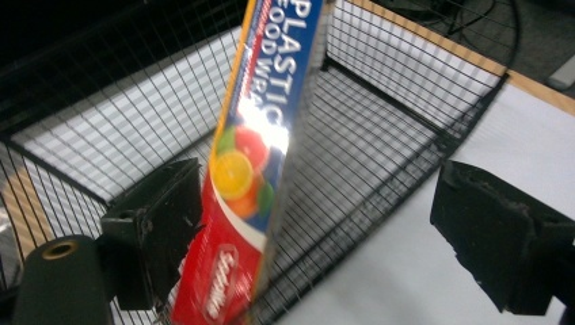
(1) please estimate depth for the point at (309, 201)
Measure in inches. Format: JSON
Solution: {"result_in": 11.5}
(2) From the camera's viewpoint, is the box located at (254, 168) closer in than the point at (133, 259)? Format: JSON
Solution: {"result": false}
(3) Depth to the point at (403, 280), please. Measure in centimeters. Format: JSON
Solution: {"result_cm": 24.6}
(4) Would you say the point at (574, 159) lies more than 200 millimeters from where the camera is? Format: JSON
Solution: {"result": true}
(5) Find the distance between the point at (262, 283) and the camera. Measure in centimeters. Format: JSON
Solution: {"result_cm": 19.5}
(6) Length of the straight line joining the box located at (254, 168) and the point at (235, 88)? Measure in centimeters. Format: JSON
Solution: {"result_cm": 5.7}
